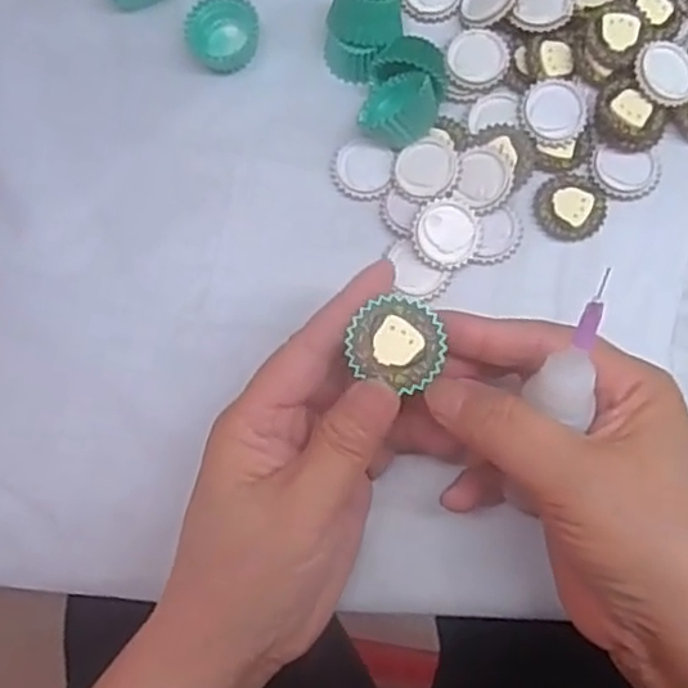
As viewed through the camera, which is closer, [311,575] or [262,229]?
[311,575]

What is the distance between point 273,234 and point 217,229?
24mm

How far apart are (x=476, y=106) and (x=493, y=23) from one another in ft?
0.121

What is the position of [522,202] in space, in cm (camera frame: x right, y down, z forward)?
(7.4, -5.9, 33.2)

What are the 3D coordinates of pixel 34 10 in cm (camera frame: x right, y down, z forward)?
(-14.4, -15.5, 37.1)

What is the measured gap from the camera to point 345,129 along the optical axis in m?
0.347

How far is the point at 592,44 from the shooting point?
331mm

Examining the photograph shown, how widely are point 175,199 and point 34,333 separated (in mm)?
81

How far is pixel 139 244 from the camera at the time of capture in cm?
34.1

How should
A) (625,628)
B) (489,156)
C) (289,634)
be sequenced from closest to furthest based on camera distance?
1. (625,628)
2. (289,634)
3. (489,156)

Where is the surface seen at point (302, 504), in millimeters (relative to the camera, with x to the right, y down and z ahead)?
(-13, 51, 261)

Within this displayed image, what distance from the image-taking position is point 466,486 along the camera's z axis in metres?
0.284

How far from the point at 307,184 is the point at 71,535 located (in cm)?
17.1

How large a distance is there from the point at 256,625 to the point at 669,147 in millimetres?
248

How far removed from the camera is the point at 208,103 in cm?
35.6

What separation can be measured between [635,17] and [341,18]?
123 millimetres

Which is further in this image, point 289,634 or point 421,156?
point 421,156

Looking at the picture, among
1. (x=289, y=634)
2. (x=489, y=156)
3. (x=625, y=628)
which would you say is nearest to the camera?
(x=625, y=628)

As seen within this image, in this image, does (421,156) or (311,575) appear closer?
(311,575)

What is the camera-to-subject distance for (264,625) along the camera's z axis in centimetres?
26.4

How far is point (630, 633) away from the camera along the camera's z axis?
0.245 metres

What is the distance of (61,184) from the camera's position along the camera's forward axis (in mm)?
348

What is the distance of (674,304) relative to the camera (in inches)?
12.59
